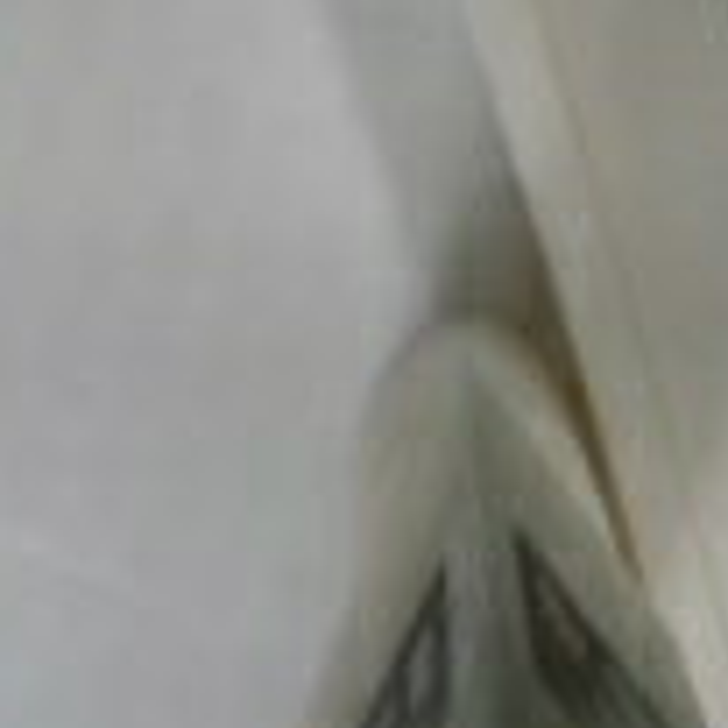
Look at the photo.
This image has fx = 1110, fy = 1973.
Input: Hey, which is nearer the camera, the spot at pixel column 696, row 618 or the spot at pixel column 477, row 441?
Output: spot at pixel column 477, row 441
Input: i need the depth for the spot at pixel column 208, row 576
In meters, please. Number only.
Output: 0.157
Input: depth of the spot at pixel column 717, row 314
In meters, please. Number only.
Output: 0.125
